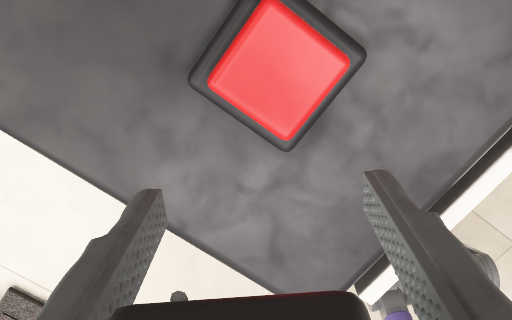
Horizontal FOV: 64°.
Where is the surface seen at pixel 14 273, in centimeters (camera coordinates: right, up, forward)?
(-83.1, -39.0, 140.7)

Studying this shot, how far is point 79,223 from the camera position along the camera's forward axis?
133.8cm

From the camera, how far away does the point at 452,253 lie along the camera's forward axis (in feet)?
0.34

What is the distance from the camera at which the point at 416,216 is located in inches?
4.88

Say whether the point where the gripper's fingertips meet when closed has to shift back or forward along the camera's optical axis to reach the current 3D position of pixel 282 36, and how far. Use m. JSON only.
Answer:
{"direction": "forward", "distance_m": 0.026}

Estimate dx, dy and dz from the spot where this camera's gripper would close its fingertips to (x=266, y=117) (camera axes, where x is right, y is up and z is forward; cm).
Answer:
(0.3, 3.7, 4.0)

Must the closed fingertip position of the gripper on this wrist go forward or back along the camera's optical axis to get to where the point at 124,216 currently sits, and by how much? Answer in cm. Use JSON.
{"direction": "back", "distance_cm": 2.2}

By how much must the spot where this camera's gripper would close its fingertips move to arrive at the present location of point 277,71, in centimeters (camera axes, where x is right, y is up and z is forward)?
(0.8, 5.9, 3.2)

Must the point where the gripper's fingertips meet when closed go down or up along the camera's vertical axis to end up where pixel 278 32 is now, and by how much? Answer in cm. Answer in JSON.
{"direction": "up", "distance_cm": 7.6}

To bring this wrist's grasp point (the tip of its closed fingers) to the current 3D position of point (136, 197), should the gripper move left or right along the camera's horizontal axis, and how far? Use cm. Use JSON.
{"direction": "left", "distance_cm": 4.9}

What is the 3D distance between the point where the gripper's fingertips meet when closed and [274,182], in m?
0.09

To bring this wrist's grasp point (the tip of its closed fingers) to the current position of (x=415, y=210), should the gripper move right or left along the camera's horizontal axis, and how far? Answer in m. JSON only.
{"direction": "right", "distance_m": 0.047}

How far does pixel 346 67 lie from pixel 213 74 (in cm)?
6.5

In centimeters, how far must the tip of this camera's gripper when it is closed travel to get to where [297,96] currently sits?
6.2

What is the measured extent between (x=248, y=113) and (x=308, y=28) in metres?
0.05

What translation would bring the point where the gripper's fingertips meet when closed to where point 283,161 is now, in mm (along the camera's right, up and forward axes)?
(14, 15, 79)

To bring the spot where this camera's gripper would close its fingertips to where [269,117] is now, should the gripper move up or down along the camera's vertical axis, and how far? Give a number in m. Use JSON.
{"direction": "up", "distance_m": 0.037}

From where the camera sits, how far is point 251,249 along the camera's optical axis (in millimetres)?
270

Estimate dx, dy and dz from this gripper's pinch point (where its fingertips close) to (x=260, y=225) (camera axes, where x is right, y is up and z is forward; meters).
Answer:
(0.000, -0.027, 0.096)

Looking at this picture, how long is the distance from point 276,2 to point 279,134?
6.4 cm
